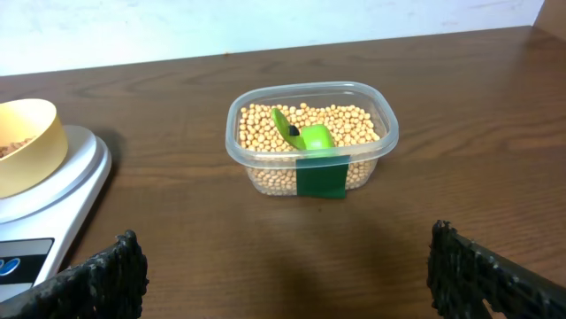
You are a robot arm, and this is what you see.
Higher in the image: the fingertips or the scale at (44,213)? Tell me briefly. The scale at (44,213) is higher in the image.
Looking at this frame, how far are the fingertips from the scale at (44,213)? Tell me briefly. Close to 29.2 cm.
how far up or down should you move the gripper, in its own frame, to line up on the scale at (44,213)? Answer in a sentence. You'd move 9.2 cm down.
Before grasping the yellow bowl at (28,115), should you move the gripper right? nope
